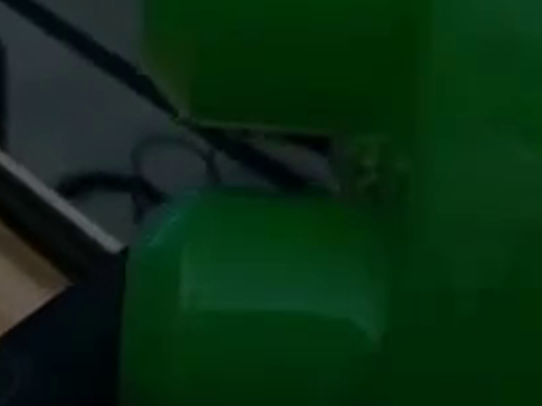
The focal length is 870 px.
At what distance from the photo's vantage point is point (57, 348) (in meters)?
0.076

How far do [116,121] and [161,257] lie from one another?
1901mm

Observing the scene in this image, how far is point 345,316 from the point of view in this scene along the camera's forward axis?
77 mm

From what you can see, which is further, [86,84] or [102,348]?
[86,84]

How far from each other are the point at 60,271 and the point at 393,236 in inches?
17.36

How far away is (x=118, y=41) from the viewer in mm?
2182

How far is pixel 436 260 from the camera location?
7.4 centimetres

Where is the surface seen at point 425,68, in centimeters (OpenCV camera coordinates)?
(1.3, -1.1, 7.4)

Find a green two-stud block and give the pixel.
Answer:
(540,182)

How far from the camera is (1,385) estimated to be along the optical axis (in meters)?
0.070

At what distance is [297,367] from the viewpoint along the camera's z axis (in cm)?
7.6

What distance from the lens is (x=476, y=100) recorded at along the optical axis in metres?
0.074

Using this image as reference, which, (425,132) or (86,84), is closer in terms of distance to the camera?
(425,132)

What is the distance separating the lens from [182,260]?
80 mm

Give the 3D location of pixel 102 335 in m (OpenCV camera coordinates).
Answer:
(-0.015, 0.012, 0.080)

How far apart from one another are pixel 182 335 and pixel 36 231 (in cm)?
44.5
